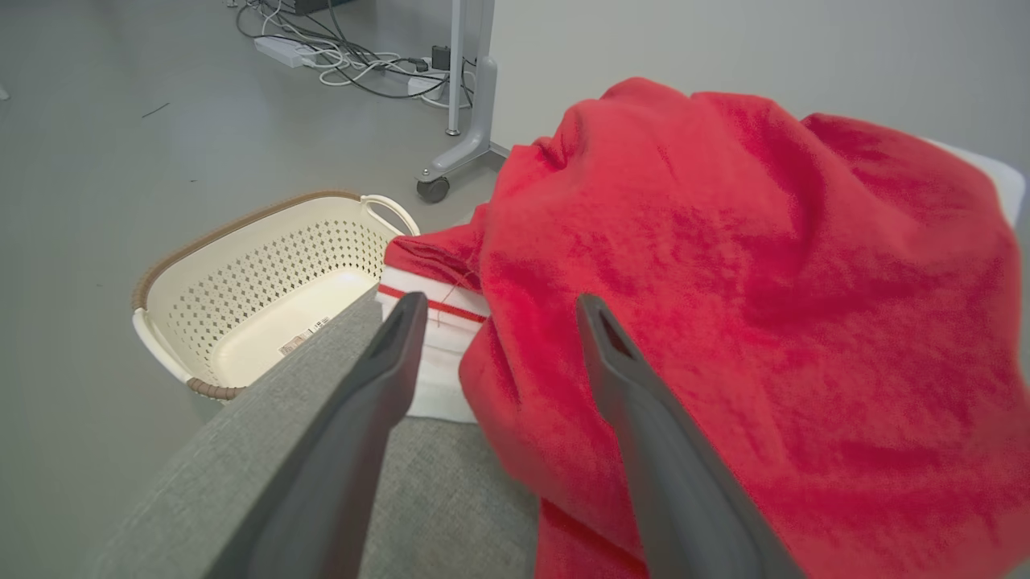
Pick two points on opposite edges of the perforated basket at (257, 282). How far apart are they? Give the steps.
Real span ≈ 31.5 cm
Opposite edges: (158, 360), (372, 194)
Span in the image = √((372 - 158)² + (360 - 194)²) = 271 px
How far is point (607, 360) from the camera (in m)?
0.080
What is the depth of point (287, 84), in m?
1.067
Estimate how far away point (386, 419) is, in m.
0.077
